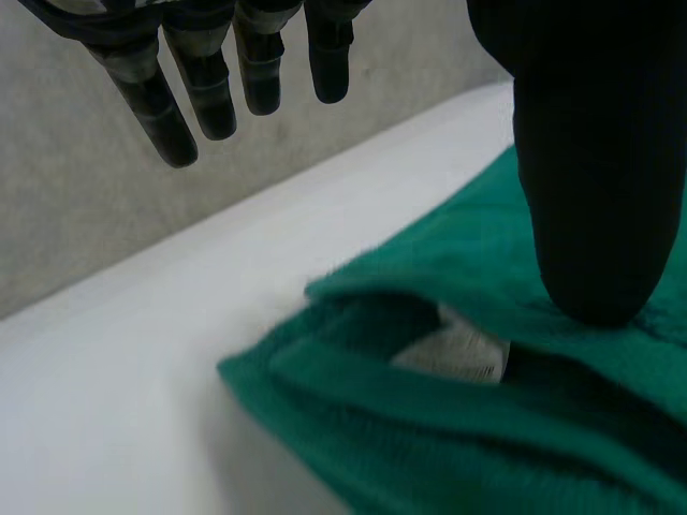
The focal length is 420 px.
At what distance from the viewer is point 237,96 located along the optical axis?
0.61 m

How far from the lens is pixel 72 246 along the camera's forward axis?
0.53 metres

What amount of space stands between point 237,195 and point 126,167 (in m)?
0.15

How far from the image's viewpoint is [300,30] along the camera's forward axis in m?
0.65

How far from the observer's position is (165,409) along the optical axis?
263 millimetres

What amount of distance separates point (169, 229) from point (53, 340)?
23.3cm

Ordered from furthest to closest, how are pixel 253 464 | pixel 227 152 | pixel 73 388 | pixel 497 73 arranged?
pixel 497 73
pixel 227 152
pixel 73 388
pixel 253 464

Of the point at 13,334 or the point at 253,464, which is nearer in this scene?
the point at 253,464

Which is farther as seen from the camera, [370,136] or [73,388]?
[370,136]

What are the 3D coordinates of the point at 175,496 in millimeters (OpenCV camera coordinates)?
(-86, 120, 212)

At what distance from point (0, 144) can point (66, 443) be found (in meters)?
0.40

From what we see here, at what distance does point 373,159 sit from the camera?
1.960 ft

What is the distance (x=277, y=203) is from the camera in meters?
0.56

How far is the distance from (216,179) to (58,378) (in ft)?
1.19

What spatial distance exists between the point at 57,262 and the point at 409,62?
66.1cm

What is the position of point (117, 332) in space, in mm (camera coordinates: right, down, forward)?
(-199, 62, 367)

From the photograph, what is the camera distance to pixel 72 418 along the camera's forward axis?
10.92 inches

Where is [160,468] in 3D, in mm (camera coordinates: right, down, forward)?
(-100, 113, 227)

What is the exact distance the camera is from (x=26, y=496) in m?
0.23

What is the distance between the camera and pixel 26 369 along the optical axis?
0.36 m

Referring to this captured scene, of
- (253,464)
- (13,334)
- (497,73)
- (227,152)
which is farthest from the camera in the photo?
(497,73)

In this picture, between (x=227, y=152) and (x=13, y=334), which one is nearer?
(x=13, y=334)

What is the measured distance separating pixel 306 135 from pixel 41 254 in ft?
1.34
